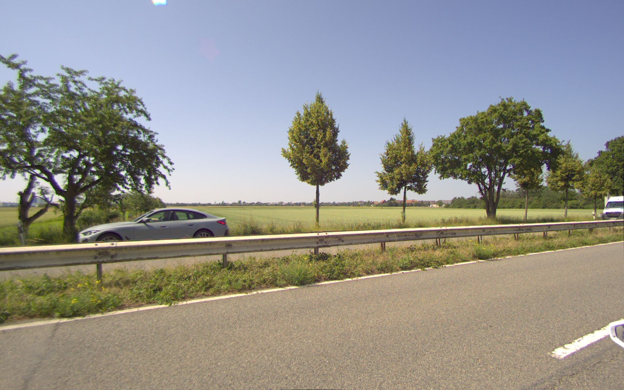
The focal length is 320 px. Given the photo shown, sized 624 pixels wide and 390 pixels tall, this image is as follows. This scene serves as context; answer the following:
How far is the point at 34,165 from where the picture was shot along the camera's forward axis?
47.2ft

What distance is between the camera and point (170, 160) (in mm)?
18887

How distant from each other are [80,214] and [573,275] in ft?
132

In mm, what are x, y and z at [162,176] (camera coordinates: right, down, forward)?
(-9264, -1215, 19593)

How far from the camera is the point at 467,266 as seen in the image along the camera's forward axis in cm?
737

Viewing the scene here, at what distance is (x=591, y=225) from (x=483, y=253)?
9.48 metres

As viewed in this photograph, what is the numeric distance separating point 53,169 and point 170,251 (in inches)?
503

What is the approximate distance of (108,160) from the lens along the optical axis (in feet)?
48.1

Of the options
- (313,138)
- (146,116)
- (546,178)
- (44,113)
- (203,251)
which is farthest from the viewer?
(546,178)

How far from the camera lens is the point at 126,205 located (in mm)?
58393

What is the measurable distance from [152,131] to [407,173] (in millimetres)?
20385

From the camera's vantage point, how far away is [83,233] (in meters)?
14.6

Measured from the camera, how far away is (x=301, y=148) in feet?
76.9

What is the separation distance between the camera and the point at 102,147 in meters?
14.0

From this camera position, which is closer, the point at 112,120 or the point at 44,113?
the point at 44,113

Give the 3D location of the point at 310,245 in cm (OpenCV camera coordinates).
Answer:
(-9, 100, 697)

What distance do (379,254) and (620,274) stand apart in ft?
16.3

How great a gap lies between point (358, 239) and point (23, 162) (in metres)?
15.7

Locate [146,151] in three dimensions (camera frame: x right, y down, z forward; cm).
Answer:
(-803, -210, 1527)

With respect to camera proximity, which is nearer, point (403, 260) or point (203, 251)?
point (203, 251)

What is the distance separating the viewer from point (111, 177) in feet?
52.2

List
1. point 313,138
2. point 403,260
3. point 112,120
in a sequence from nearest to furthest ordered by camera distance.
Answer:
point 403,260 → point 112,120 → point 313,138

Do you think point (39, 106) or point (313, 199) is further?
point (313, 199)
